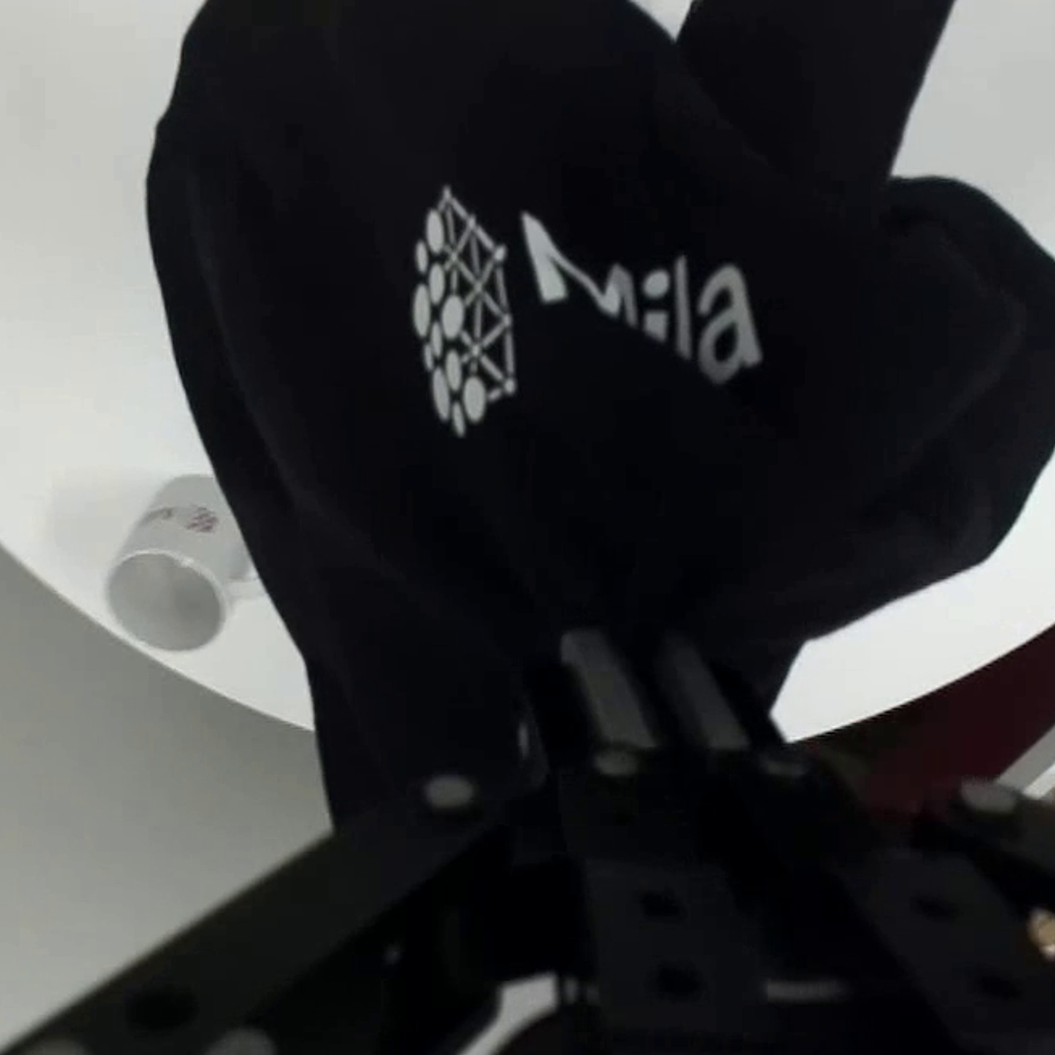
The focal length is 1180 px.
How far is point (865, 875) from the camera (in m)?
0.103
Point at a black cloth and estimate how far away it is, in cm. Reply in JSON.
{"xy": [639, 376], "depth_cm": 18.6}
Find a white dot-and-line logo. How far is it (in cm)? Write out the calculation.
Position in the image: (460, 260)
Opposite edges: (450, 190), (473, 423)
Size in pixels = √((473 - 450)² + (423 - 190)²) = 234 px
True size ≈ 4.0 cm
Depth = focal length · true size / size in pixels = 1180 · 4.0 / 234 = 20.2 cm
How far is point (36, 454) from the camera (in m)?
0.815
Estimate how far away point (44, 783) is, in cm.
110.6
